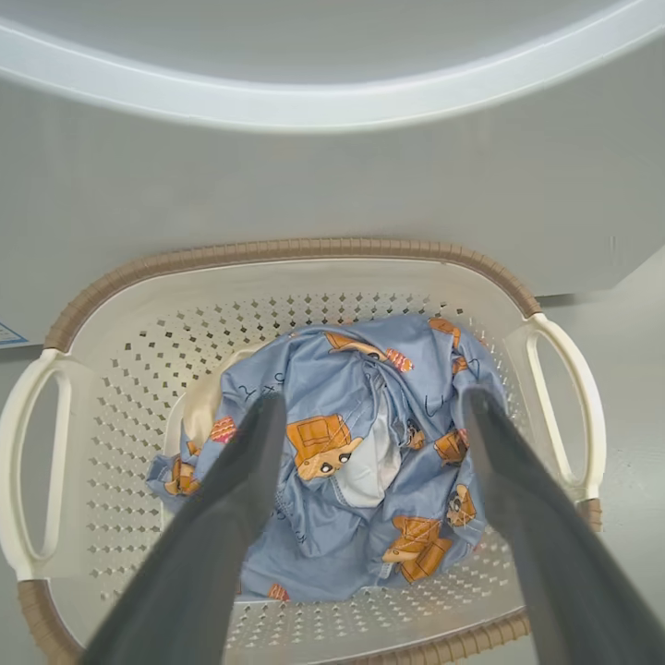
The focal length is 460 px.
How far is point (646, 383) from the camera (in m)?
0.403
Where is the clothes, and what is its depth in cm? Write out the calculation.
Location: (339, 388)
Edge pixels: (300, 329), (361, 588)
Size in the image = sqrt((361 - 300)**2 + (588 - 329)**2) = 266 px
True size ~ 16.8 cm
Depth = focal length * true size / size in the image = 460 * 16.8 / 266 = 29.1 cm
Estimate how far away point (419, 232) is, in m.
0.278
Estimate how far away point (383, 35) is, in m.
0.173
